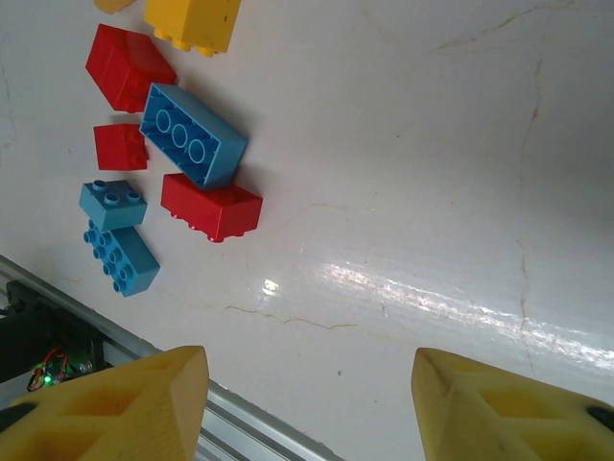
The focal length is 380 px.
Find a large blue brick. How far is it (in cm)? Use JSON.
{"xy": [129, 261], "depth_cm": 27.2}
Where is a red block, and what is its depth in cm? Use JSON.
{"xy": [127, 62], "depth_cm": 21.0}
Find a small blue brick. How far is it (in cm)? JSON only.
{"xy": [195, 138], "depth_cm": 20.8}
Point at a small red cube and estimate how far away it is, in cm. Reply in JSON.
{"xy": [120, 143], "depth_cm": 25.6}
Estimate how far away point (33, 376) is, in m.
0.407
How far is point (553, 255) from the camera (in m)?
0.139
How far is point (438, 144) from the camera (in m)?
0.155
